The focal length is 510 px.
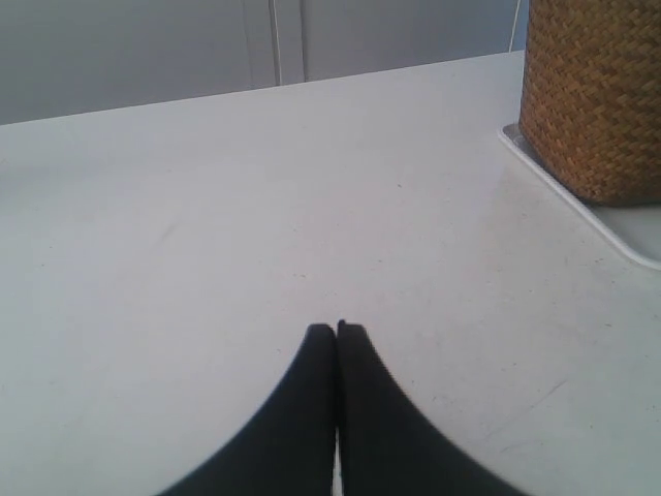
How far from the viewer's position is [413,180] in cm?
50.1

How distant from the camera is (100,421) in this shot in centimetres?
28.2

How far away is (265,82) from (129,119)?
431 mm

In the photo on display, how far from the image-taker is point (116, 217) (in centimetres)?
45.8

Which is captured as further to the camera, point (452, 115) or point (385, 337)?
point (452, 115)

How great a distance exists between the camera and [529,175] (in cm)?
50.4

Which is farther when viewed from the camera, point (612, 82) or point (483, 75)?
point (483, 75)

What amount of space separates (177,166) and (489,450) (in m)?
0.41

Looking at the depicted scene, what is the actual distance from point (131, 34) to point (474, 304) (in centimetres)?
83.8

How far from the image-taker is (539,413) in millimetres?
279

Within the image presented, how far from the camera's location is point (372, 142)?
578 mm

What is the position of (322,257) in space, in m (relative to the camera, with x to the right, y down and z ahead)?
(-0.005, 0.026, 0.400)

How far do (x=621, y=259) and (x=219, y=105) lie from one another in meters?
0.51

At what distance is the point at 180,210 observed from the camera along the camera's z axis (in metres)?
0.47

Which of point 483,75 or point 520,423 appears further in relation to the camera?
point 483,75

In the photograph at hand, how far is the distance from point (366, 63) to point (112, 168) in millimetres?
664

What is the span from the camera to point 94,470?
0.26 meters

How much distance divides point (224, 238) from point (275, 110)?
28.9 centimetres

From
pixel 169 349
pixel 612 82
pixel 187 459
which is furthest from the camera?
pixel 612 82

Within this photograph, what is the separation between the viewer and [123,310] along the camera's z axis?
1.165 feet

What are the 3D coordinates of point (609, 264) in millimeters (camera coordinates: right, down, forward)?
(211, 29, 387)

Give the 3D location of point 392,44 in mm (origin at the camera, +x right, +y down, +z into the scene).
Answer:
(132, -371, 1054)

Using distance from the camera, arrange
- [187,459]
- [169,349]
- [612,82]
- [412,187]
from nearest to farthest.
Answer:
[187,459]
[169,349]
[612,82]
[412,187]
